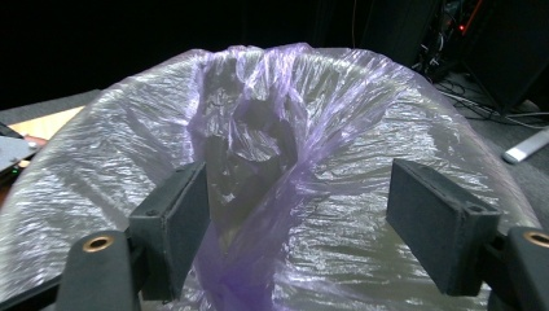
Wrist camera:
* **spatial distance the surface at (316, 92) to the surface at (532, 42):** 1578 millimeters.
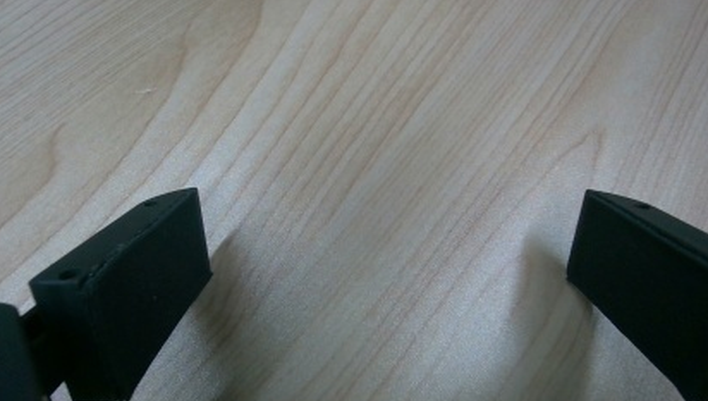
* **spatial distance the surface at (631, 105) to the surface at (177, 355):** 149 millimeters.
